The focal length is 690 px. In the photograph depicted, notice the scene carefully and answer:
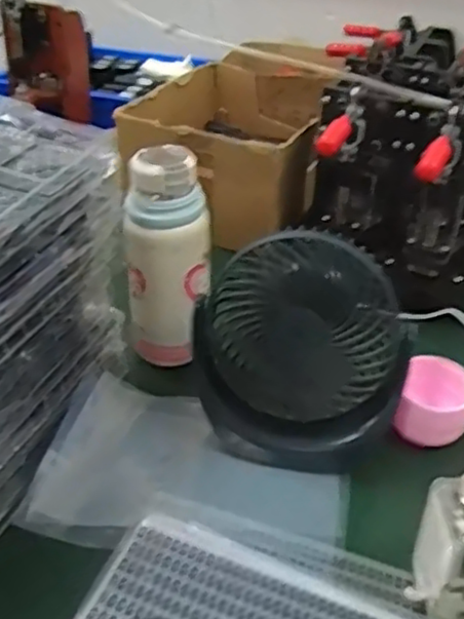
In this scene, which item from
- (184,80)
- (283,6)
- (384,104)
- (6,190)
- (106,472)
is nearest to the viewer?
(6,190)

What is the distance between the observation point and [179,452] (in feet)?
1.896

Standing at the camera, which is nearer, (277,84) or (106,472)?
(106,472)

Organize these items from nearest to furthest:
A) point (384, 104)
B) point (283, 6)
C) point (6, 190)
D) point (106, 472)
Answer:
point (6, 190) < point (106, 472) < point (384, 104) < point (283, 6)

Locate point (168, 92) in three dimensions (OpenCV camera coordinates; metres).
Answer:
(-0.085, -0.292, 0.908)

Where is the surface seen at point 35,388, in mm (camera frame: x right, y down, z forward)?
(-142, 55, 524)

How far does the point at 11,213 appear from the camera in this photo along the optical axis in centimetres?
44.2

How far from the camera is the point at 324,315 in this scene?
52.8cm

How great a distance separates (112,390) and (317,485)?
188 mm

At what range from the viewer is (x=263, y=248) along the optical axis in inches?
20.29

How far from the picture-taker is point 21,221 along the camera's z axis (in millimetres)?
447

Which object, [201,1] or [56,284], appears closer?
[56,284]

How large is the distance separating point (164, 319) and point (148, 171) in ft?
0.461

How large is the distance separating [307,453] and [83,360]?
0.635ft

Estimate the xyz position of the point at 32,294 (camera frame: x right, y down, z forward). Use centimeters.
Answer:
(-13.4, -1.2, 47.8)

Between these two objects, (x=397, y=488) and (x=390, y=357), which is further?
(x=397, y=488)

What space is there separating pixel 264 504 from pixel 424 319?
285 millimetres

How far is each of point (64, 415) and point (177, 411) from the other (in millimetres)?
90

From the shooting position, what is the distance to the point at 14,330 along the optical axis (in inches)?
18.57

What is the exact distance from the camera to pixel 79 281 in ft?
1.752

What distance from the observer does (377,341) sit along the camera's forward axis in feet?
1.699

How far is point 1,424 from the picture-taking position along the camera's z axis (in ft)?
1.645

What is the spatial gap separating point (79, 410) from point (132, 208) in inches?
6.69
